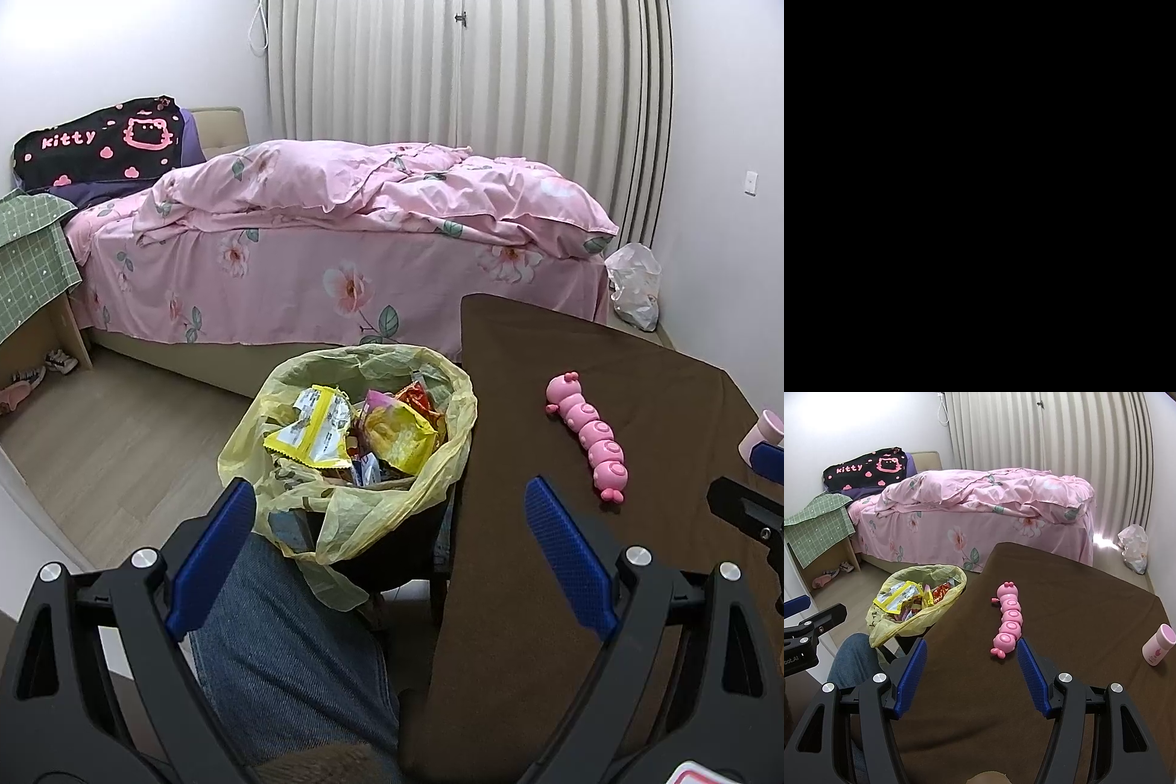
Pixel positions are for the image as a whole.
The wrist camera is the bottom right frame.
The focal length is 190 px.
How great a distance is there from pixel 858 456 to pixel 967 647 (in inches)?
89.38

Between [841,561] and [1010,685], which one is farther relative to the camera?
[841,561]

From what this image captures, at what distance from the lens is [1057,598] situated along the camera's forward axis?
0.359 m

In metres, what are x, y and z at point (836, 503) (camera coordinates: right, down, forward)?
(-1.179, -0.722, 1.095)

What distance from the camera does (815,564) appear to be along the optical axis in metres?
1.308

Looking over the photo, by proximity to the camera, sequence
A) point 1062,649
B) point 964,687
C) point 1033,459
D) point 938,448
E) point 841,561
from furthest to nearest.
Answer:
point 938,448 → point 1033,459 → point 841,561 → point 1062,649 → point 964,687

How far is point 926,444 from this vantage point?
1.956 m

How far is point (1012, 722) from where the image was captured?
177mm

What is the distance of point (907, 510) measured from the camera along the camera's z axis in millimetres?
862

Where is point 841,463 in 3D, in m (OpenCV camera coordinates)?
(-1.396, -1.313, 1.187)

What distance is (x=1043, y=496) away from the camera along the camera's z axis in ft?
1.627

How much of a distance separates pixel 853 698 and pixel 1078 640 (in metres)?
0.315

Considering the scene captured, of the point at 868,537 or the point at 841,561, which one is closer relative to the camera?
the point at 868,537

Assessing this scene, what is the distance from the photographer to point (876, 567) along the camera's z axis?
5.036ft

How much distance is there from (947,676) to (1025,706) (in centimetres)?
11.1

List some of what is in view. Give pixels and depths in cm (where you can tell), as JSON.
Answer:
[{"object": "pink caterpillar toy", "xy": [1009, 621], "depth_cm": 27.9}, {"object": "white plastic bag", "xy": [1134, 548]}, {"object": "small pink bottle", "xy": [1158, 644]}]

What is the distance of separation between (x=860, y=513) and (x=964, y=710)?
5.244ft

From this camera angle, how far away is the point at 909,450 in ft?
5.930
